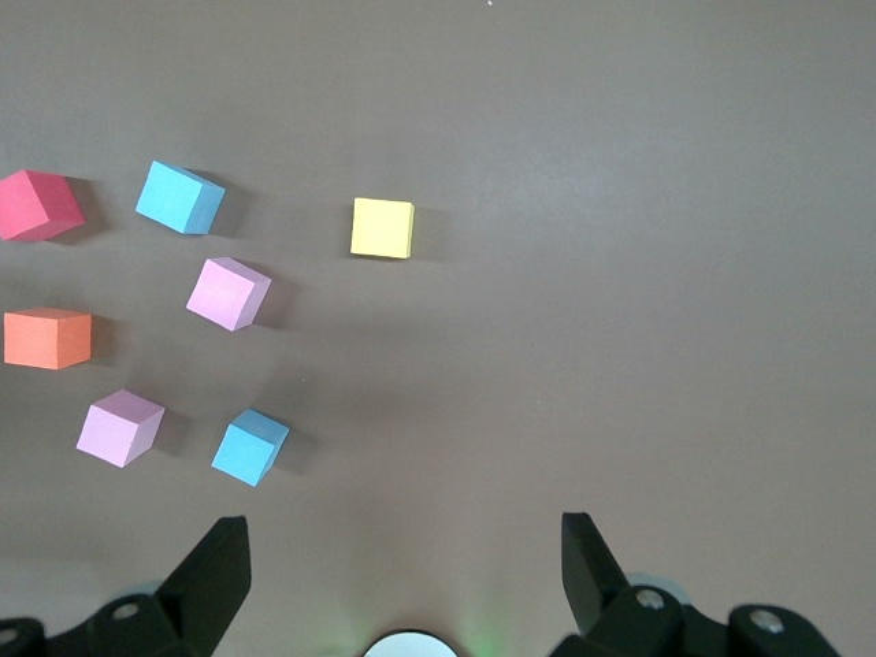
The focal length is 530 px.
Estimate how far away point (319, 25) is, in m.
0.600
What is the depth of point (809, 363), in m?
0.649
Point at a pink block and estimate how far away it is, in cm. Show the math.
Position in the image: (119, 430)
Edge pixels: (105, 461), (134, 394)
Apparent size = √((134 − 105)² + (461 − 394)²) = 73 px
True size ≈ 8.6 cm
Depth = focal length × true size / apparent size = 530 × 8.6 / 73 = 62.4 cm
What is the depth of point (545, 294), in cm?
64.4
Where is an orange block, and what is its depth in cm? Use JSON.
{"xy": [49, 338], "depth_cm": 60.5}
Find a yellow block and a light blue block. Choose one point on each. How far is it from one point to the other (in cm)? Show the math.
Yellow block: pixel (381, 222), depth ≈ 57.7 cm
Light blue block: pixel (181, 199), depth ≈ 57.7 cm
Offset across the image ≈ 22.1 cm
Depth offset = 57.7 − 57.7 = 0.0 cm
Distance = √(offset across the image² + depth offset²) = √(22.1² + 0.0²) = 22.1 cm
